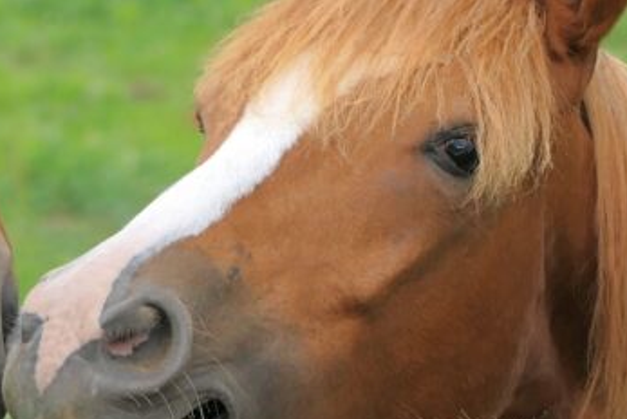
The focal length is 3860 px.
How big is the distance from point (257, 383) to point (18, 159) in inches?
376

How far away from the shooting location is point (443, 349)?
18.6 feet

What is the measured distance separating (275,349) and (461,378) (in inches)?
18.0

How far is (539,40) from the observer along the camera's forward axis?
18.9 feet

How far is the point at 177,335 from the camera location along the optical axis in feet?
16.9

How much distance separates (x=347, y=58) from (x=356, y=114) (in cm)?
14

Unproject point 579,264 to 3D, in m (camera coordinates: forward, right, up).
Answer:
(5.94, 0.41, -0.08)

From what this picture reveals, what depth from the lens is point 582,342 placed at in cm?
606

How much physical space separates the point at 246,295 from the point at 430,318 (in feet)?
1.26

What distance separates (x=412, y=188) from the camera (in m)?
5.50

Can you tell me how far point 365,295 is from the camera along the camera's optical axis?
545 cm

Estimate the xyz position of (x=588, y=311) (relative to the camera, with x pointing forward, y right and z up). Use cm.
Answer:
(600, 43, -16)

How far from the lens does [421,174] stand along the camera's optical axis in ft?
18.1

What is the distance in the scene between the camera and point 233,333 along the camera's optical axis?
5.29 meters

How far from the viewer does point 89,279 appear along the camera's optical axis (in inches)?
205

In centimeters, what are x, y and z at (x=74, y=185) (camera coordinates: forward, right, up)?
(1427, -88, 9)

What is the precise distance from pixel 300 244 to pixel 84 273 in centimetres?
33

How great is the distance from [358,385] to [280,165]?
1.14 feet
